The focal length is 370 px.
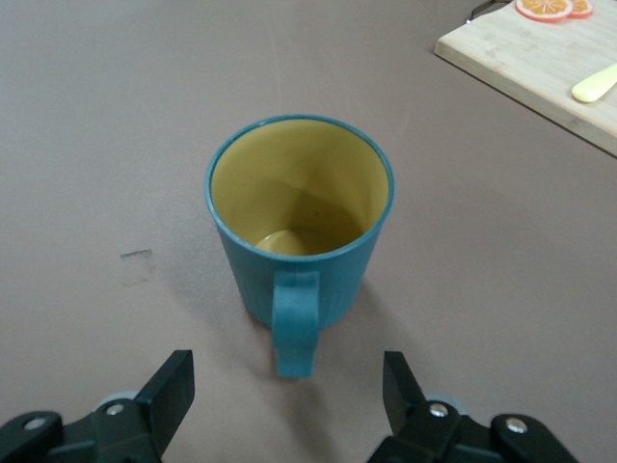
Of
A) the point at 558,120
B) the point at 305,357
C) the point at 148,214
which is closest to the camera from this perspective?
the point at 305,357

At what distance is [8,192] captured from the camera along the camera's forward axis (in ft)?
0.89

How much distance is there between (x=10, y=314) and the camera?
22.2cm

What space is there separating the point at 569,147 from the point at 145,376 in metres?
0.37

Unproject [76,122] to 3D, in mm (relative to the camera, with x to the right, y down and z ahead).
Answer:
(-200, -97, 316)

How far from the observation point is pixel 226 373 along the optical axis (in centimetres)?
20.8

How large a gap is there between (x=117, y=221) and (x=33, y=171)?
0.09 meters

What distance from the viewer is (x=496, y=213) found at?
278mm

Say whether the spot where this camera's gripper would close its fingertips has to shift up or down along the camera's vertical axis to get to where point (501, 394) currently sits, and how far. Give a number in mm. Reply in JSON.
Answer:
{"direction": "down", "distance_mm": 27}

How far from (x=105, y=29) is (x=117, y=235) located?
27.6cm

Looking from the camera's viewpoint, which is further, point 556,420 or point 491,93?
point 491,93

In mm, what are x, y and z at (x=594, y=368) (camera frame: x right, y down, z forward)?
(166, 78, 217)

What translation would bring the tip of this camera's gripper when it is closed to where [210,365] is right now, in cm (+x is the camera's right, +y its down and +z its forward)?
(-4.7, 1.1, 4.6)

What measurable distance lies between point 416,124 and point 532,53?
0.524ft

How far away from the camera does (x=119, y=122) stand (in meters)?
0.32

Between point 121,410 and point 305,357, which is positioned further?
point 305,357

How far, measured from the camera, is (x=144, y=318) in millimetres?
223

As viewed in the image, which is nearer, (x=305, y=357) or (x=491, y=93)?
(x=305, y=357)

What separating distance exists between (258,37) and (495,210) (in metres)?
0.30

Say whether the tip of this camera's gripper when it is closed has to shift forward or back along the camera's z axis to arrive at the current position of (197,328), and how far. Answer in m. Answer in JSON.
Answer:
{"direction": "forward", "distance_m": 0.058}

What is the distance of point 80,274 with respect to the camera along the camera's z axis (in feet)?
0.78

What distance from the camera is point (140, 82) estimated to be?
348mm

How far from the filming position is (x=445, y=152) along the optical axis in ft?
1.02

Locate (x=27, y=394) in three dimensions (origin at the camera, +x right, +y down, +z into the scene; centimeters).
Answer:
(-15.2, 8.5, 19.8)

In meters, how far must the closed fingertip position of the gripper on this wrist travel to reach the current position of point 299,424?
0.05

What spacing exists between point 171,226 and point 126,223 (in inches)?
1.24

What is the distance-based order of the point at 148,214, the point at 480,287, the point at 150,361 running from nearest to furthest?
the point at 150,361 < the point at 480,287 < the point at 148,214
